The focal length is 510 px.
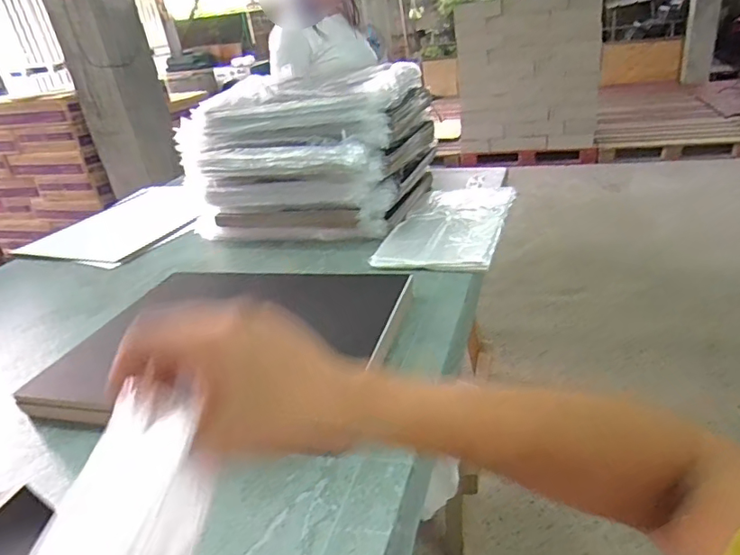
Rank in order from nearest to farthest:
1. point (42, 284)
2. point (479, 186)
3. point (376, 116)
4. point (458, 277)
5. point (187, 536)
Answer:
point (187, 536) < point (458, 277) < point (376, 116) < point (42, 284) < point (479, 186)

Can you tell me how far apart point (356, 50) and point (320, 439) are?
2.043m

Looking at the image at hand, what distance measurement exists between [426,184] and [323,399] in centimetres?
127.8

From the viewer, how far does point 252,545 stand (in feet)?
1.807

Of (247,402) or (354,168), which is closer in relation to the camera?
(247,402)

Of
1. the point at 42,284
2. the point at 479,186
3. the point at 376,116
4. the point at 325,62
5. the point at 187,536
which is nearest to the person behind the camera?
the point at 187,536

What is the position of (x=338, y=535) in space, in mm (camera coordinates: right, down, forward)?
(-32, 271, 541)

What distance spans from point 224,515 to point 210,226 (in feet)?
3.186

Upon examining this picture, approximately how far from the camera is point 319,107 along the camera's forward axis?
1.143 meters

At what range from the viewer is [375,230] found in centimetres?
121.5

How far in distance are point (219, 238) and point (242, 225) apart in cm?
12.1

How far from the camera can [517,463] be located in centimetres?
27.4

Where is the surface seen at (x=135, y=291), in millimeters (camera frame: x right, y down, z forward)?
(-513, 31, 1180)

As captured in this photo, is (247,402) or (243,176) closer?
(247,402)

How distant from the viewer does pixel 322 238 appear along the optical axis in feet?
4.160

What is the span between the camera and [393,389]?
0.843 ft

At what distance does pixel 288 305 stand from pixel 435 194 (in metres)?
0.667

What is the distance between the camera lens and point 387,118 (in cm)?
112.3

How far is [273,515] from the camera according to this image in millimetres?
576

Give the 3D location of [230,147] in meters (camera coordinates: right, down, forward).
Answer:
(-0.317, -0.298, 1.204)

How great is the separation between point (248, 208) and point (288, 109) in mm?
270

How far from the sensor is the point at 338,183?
118.0cm

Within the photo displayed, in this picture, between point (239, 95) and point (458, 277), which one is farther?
point (239, 95)
